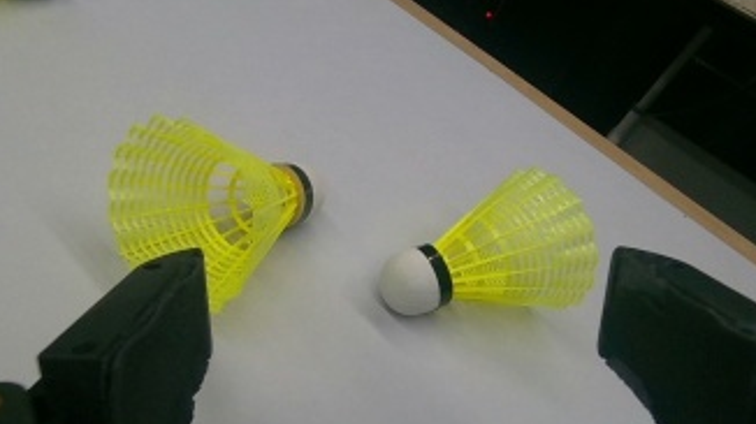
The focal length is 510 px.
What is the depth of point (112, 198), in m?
0.172
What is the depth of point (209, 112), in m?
0.257
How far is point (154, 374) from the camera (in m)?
0.070
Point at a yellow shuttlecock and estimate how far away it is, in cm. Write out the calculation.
Pixel: (200, 195)
Opposite edges: (114, 158), (269, 246)
Size in pixels = √((269 - 114)² + (246 - 158)²) = 178 px
Physical size ≈ 6.0 cm
Depth = focal length × physical size / size in pixels = 510 × 6.0 / 178 = 17.2 cm
